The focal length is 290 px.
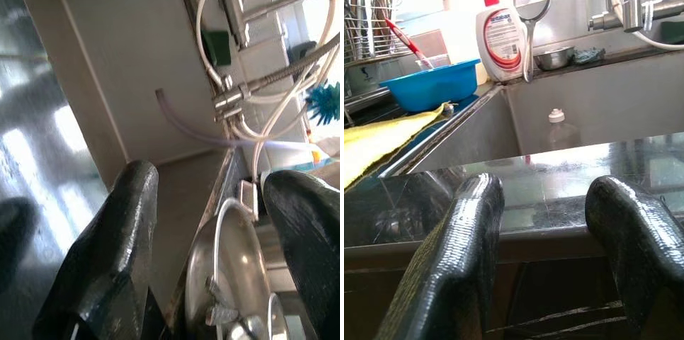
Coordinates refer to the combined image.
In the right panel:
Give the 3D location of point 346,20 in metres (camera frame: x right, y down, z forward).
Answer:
(-0.271, -0.242, 0.476)

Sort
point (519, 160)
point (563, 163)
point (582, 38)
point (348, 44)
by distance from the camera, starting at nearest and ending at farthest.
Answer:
point (563, 163), point (519, 160), point (348, 44), point (582, 38)

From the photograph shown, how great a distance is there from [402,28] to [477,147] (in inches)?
14.97

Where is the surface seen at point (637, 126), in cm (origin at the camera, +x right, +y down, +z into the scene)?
(25.0, -8.9, 56.3)

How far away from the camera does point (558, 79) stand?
55.0cm

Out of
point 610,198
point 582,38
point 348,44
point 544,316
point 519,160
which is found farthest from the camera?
point 582,38

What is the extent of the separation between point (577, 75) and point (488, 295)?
528 millimetres

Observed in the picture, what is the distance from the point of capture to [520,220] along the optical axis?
0.406 feet

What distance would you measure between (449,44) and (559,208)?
0.551 meters

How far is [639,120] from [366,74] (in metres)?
0.553

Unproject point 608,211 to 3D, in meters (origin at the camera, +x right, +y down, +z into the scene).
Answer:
(0.028, 0.012, 0.083)

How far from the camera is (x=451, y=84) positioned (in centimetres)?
44.9

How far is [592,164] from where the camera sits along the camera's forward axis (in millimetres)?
157

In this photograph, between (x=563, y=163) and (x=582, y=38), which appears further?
(x=582, y=38)

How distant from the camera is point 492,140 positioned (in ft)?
1.533

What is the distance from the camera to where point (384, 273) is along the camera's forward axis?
0.143 meters

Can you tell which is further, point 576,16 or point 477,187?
point 576,16

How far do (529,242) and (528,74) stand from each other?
496 mm

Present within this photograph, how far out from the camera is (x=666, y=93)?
0.525 meters

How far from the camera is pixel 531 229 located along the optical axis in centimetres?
11.7

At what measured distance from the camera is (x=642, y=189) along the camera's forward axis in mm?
76

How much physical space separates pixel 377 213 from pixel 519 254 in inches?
3.92

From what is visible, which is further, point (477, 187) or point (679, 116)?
point (679, 116)
